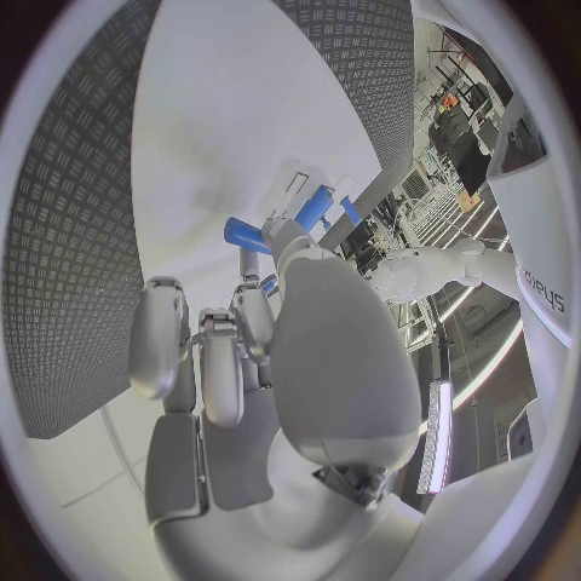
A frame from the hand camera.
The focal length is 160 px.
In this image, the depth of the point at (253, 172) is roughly 10.9 centimeters.
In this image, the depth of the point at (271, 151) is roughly 10.3 centimeters.
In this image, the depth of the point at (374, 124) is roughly 14.2 centimeters.
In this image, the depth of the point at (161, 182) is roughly 6.7 centimeters.
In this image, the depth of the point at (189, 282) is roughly 16.6 centimeters.
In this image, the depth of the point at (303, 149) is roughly 11.9 centimeters.
